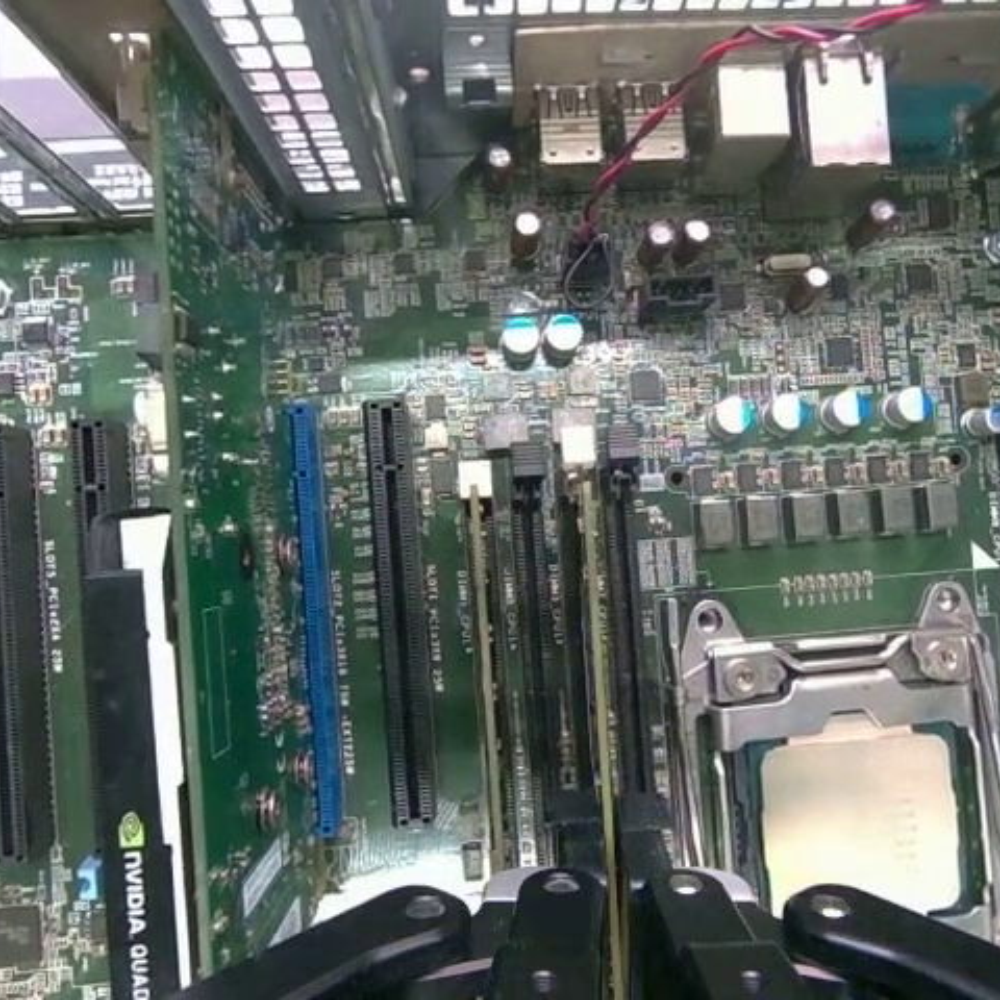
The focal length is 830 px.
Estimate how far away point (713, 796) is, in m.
0.181
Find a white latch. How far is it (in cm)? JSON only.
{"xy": [578, 442], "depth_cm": 16.6}
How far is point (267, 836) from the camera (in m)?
0.134
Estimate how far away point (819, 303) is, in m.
0.191
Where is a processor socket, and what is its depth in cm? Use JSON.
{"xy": [861, 794], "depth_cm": 17.9}
